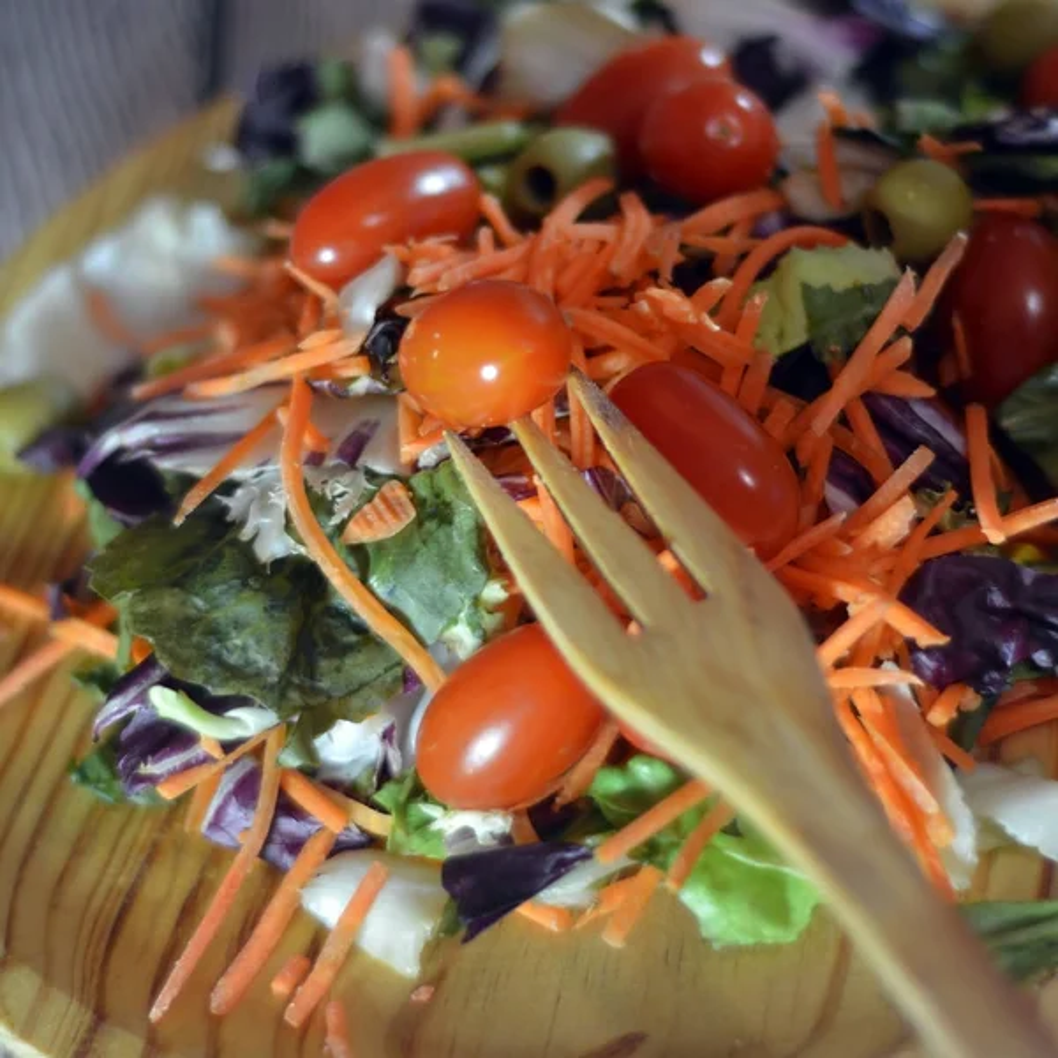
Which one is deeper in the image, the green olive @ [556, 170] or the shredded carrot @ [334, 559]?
green olive

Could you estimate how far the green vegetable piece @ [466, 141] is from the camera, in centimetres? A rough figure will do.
34

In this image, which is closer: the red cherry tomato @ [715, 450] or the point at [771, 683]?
point at [771, 683]

